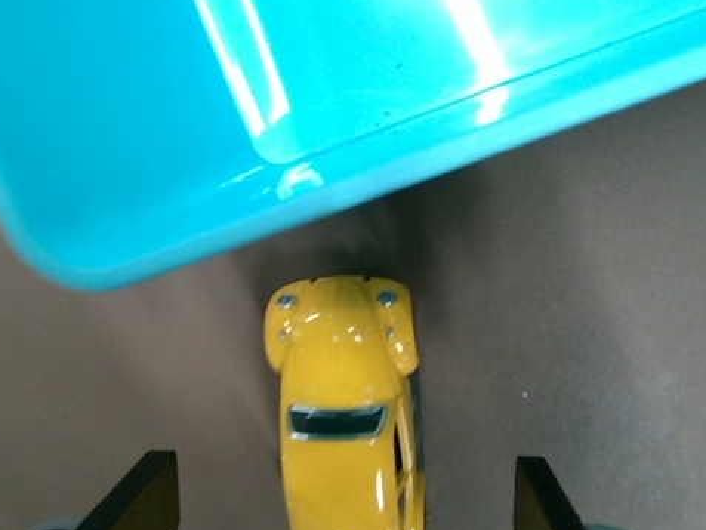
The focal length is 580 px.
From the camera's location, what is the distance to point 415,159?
14.6cm

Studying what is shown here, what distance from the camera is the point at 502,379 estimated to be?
19.3 centimetres

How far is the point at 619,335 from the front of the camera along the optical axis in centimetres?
18.4

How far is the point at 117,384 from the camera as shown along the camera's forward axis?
0.21 metres

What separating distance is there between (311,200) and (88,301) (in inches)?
4.45

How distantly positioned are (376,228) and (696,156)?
10.0 cm

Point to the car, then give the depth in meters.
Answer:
[345,419], 0.168 meters

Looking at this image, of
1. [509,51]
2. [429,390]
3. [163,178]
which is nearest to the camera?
[163,178]

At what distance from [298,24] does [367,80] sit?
27mm

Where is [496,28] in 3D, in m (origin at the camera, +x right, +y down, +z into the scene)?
(0.043, -0.070, 0.169)

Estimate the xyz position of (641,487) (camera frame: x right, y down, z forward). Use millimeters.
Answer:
(102, 79, 195)

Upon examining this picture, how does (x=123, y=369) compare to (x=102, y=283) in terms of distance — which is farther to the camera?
(x=123, y=369)

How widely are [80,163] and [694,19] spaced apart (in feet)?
0.54

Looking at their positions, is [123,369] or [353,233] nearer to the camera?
[353,233]

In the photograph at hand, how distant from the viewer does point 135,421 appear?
217 millimetres

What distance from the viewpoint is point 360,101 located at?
0.589 ft

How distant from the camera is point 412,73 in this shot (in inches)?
6.91

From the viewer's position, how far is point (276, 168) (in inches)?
7.23
